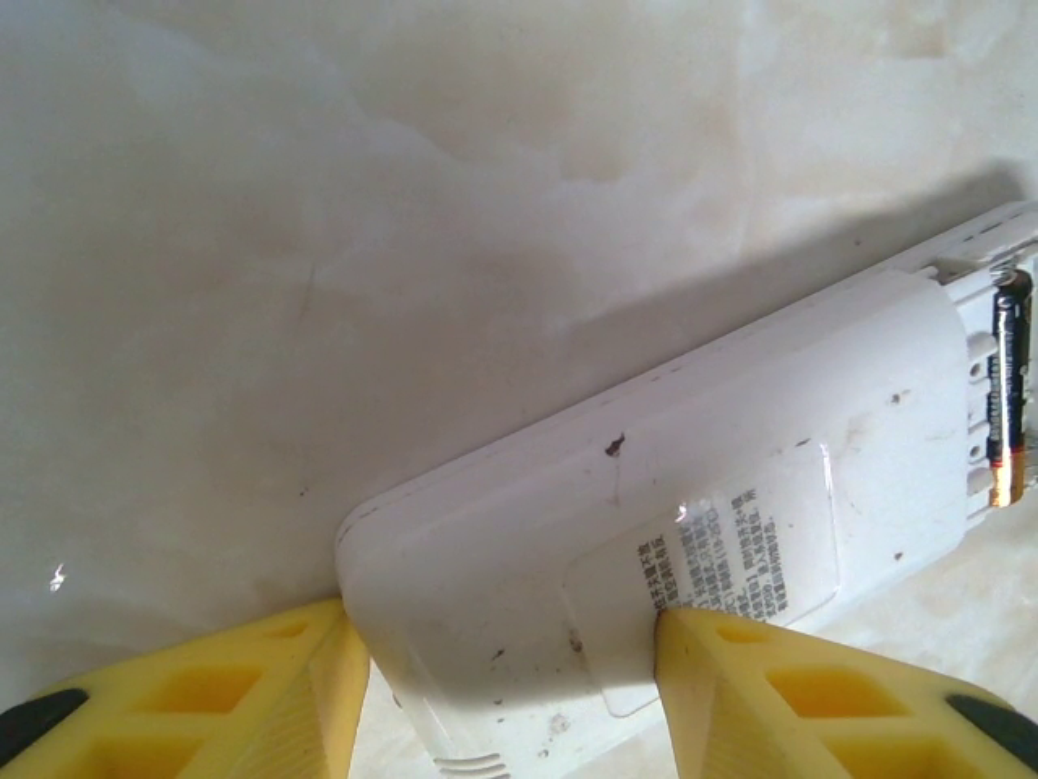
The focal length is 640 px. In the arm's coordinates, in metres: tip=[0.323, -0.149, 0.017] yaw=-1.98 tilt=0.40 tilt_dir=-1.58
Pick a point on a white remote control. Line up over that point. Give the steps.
White remote control: at (649, 536)
Where the gripper would land: (513, 627)
Error right in the image: about 0.015 m
Error up in the image: about 0.018 m
Image right, in the arm's axes = (cos(yaw), sin(yaw)) = (cos(-1.98), sin(-1.98)) = (-0.398, -0.917)
Image up, in the arm's axes = (-sin(yaw), cos(yaw)) = (0.917, -0.398)
Move = error right * image right + error up * image up = 0.015 * (-0.398, -0.917) + 0.018 * (0.917, -0.398) = (0.011, -0.021) m
New position = tip + move = (0.323, -0.149) + (0.011, -0.021) = (0.334, -0.170) m
Length of the move = sqrt(0.011^2 + (-0.021)^2) = 0.024 m
Lined up before the move (within 0.02 m)? 0.024 >= 0.02, so no
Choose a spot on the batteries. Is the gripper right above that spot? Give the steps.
Batteries: at (1009, 390)
Where the gripper would land: (513, 627)
Error right in the image: about 0.081 m
Error up in the image: about 0.032 m
Image right, in the arm's axes = (cos(yaw), sin(yaw)) = (cos(-1.98), sin(-1.98)) = (-0.398, -0.917)
Image up, in the arm's axes = (-sin(yaw), cos(yaw)) = (0.917, -0.398)
Move = error right * image right + error up * image up = 0.081 * (-0.398, -0.917) + 0.032 * (0.917, -0.398) = (-0.003, -0.087) m
New position = tip + move = (0.323, -0.149) + (-0.003, -0.087) = (0.320, -0.236) m
Length of the move = sqrt((-0.003)^2 + (-0.087)^2) = 0.087 m
Lined up (within 0.02 m)? 0.087 >= 0.02, so no
